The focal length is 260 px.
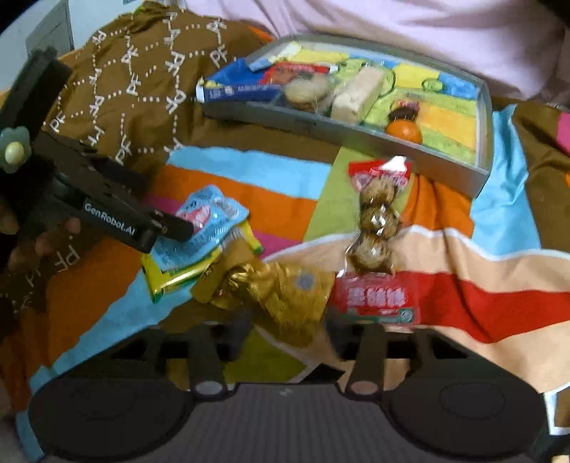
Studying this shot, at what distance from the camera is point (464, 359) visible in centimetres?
6.0

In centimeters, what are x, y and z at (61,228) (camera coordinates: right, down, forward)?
(-24.8, -2.1, 21.1)

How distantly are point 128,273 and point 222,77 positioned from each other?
0.28 m

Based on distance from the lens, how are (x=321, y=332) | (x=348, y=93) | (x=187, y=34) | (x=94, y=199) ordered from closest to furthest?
(x=94, y=199)
(x=321, y=332)
(x=348, y=93)
(x=187, y=34)

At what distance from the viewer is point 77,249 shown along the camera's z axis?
0.21m

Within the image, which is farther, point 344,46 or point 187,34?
point 344,46

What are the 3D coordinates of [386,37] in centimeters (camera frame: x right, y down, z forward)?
(15.4, -32.6, 29.2)

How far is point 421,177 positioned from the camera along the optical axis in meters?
0.21

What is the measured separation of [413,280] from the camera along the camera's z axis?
0.622 ft

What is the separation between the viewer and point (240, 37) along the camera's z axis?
0.30 meters

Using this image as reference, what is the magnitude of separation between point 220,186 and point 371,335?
0.681 feet

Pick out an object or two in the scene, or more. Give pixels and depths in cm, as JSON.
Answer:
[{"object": "tray", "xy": [481, 107], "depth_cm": 24.3}, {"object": "crinkled gold packet", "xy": [285, 296], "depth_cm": 18.5}, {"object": "yellow-green packet", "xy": [178, 278], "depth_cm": 20.5}]

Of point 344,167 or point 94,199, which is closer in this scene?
point 94,199

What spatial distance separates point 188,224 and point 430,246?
195mm

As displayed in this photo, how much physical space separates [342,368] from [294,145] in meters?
0.21

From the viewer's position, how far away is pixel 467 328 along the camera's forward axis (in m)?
0.15

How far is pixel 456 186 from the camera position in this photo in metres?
0.20

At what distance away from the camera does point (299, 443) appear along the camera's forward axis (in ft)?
0.13
